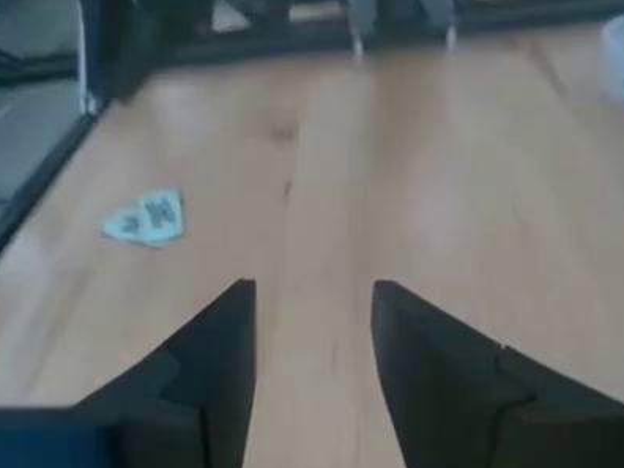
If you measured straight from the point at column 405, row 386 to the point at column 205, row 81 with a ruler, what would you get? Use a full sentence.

The point at column 205, row 81 lies at a distance from the point at column 405, row 386 of about 601 mm.

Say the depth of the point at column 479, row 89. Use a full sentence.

The range from the camera to the point at column 479, row 89 is 524 mm.

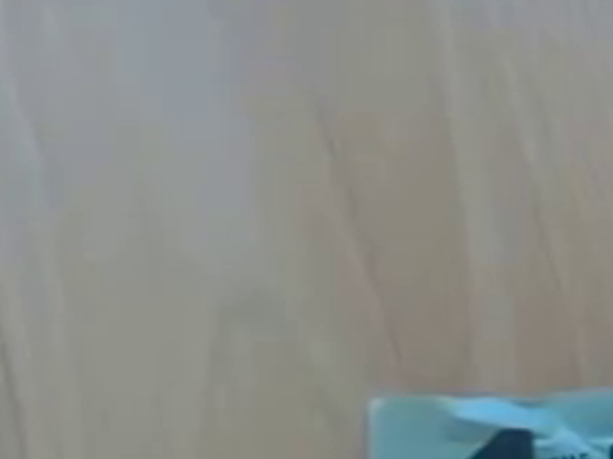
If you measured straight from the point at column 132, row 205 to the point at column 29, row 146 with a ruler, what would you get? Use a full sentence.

The point at column 29, row 146 lies at a distance from the point at column 132, row 205 of about 15 mm.

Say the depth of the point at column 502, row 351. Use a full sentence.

The range from the camera to the point at column 502, row 351 is 101 mm.

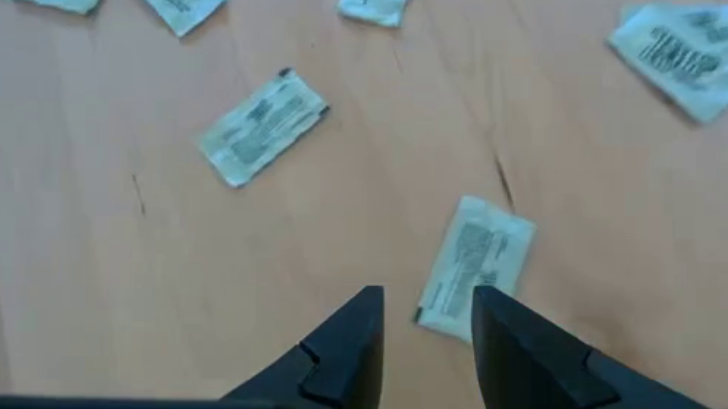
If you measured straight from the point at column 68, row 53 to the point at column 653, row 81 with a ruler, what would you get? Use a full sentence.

The point at column 653, row 81 lies at a distance from the point at column 68, row 53 of about 297 mm.

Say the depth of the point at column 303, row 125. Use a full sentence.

The range from the camera to the point at column 303, row 125 is 232 mm.

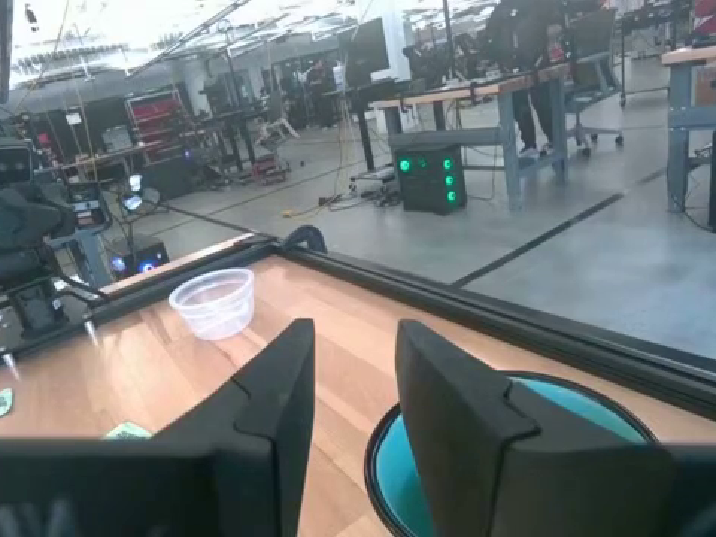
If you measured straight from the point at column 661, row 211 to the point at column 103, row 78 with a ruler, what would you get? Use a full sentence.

The point at column 103, row 78 lies at a distance from the point at column 661, row 211 of about 4405 mm.

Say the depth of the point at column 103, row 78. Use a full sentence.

The range from the camera to the point at column 103, row 78 is 4135 mm.

